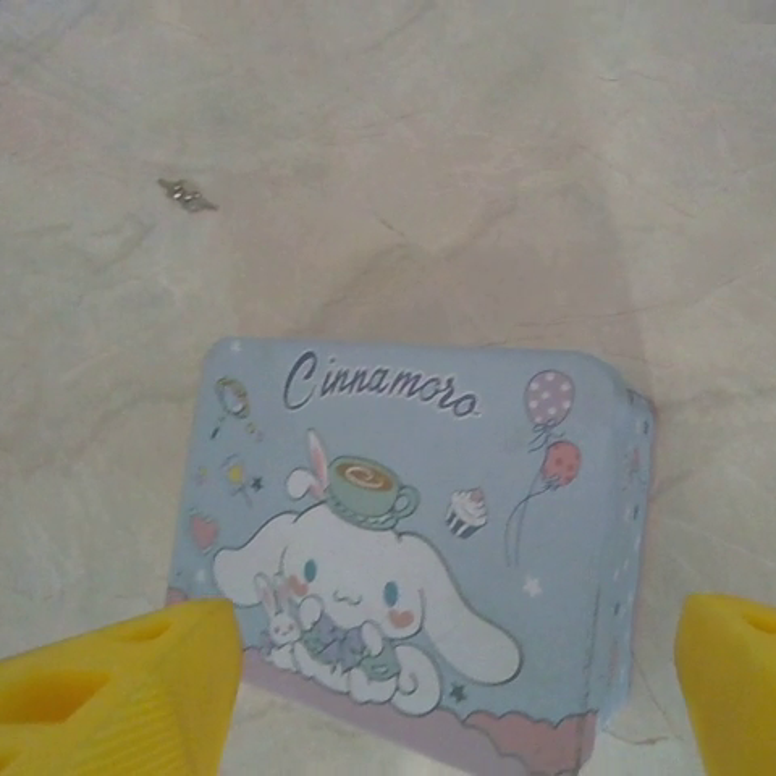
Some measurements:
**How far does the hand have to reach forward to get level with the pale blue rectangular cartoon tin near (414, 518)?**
~10.0 cm

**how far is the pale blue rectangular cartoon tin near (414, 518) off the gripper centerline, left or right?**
1.2 cm to the left

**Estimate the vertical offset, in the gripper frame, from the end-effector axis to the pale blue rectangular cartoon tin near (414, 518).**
5.7 cm down

